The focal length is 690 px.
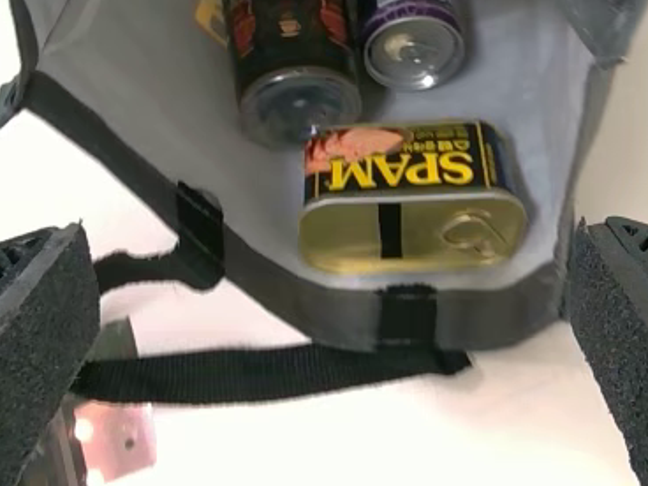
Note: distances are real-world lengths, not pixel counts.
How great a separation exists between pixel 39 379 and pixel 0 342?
0.01 m

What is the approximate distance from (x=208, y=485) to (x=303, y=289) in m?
0.09

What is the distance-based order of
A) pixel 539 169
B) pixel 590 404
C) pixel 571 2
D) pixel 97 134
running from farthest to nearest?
pixel 539 169
pixel 590 404
pixel 97 134
pixel 571 2

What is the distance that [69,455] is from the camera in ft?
1.00

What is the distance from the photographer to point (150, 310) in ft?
1.09

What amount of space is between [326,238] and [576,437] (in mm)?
138

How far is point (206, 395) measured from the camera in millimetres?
312

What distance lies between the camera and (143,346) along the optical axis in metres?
0.33

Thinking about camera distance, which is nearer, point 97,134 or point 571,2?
point 571,2

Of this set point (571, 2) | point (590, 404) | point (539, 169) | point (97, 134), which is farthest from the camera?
point (539, 169)

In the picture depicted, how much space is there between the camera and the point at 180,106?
300 millimetres

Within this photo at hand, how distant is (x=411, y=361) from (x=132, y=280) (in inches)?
4.84

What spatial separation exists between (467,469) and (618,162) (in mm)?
179

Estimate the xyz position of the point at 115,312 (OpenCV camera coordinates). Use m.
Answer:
(-0.096, 0.032, 0.334)

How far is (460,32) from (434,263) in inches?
4.87

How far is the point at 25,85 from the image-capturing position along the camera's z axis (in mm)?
215

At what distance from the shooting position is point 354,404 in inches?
12.03

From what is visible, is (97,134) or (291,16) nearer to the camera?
(97,134)

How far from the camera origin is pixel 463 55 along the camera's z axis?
392 mm

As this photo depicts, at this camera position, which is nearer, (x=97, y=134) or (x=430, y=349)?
(x=97, y=134)

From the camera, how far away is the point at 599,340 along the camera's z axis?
10.0cm

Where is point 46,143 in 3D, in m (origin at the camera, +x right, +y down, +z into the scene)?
(-0.149, -0.054, 0.384)

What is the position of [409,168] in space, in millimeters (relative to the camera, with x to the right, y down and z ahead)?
(38, -33, 300)
